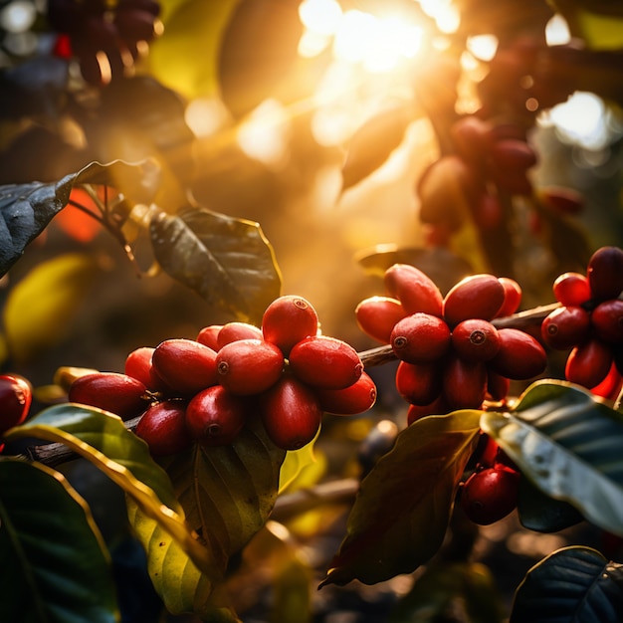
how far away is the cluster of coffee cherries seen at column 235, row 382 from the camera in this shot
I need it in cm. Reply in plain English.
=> The distance between the lens and the cluster of coffee cherries seen at column 235, row 382 is 17.9 centimeters.
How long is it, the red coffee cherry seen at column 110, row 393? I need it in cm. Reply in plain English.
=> The estimate for the length of the red coffee cherry seen at column 110, row 393 is 1.7 centimeters.
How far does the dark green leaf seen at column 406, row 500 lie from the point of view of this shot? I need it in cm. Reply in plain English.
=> The depth of the dark green leaf seen at column 406, row 500 is 19.0 centimeters.
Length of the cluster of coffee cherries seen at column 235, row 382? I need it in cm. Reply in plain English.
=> The physical length of the cluster of coffee cherries seen at column 235, row 382 comes to roughly 6.0 centimeters.
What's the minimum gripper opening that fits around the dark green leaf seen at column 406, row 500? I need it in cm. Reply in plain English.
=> Edge to edge, the dark green leaf seen at column 406, row 500 spans 2.0 centimeters.
